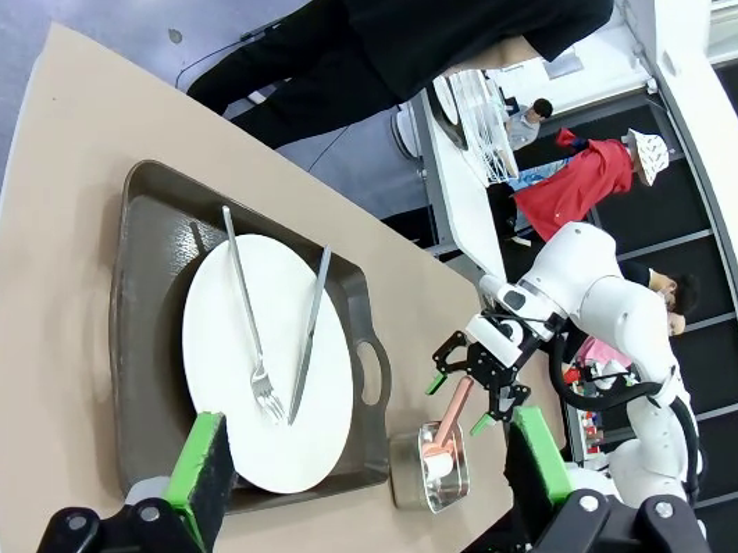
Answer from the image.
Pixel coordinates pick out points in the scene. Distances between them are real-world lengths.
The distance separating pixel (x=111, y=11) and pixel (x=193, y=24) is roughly 471 mm.
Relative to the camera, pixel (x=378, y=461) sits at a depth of 606 mm.
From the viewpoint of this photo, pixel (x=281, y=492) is 426 mm away.
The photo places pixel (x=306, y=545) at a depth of 465 mm.
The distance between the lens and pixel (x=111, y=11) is 1502 mm.
